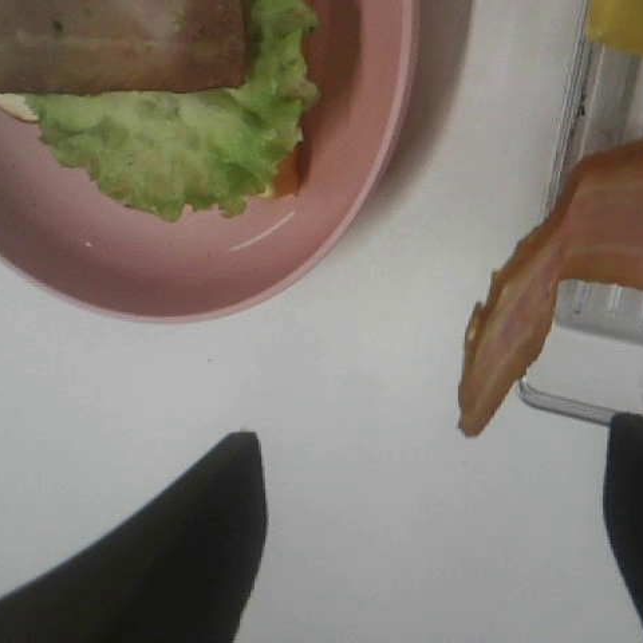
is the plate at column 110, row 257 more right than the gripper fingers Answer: no
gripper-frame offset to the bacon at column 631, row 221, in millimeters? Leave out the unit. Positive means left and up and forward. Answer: (-65, 21, 95)
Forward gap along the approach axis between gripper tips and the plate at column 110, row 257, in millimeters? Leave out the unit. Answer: 153
